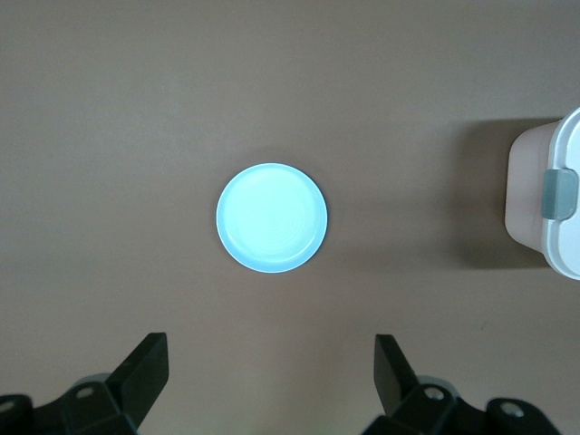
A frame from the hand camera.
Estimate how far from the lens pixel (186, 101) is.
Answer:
22.7 in
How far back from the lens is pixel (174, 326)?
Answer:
25.1 in
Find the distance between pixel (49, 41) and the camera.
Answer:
22.1 in
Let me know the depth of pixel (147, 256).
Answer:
24.3 in
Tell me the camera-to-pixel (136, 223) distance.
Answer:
23.9 in
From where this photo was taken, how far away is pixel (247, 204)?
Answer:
23.6 in
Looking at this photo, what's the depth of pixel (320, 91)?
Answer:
22.6 in
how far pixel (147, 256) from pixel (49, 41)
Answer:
15.0 in
